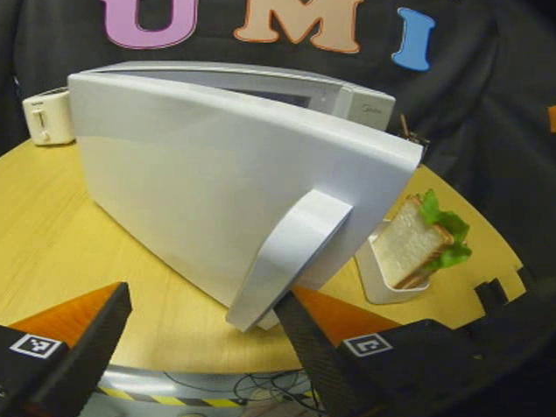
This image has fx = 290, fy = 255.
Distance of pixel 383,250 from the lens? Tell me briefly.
Judging by eye, pixel 383,250 is 33.2 cm from the camera.
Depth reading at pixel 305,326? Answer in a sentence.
From the viewpoint of this photo, pixel 305,326 is 11.5 cm away.
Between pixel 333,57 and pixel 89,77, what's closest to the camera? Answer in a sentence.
Looking at pixel 333,57 and pixel 89,77, what sits nearer the lens is pixel 89,77.
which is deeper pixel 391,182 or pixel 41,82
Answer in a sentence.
Ranking pixel 391,182 and pixel 41,82 by depth, the farther comes out as pixel 41,82.
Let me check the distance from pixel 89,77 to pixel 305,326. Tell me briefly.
As the crow flies, pixel 89,77 to pixel 305,326 is 27.7 cm.
